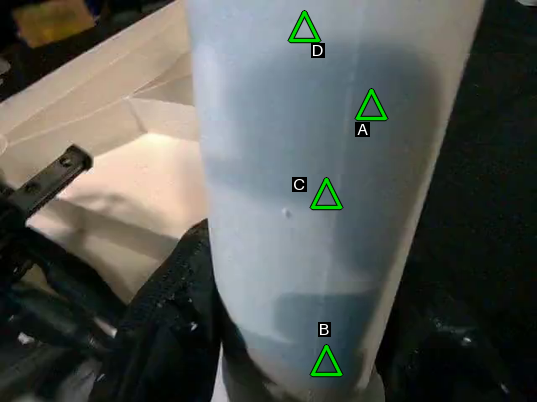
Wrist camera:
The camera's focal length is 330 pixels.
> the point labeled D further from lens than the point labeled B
Nope
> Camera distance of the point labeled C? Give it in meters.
0.050
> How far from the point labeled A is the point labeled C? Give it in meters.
0.014
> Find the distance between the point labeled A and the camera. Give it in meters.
0.044
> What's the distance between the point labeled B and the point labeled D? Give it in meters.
0.062
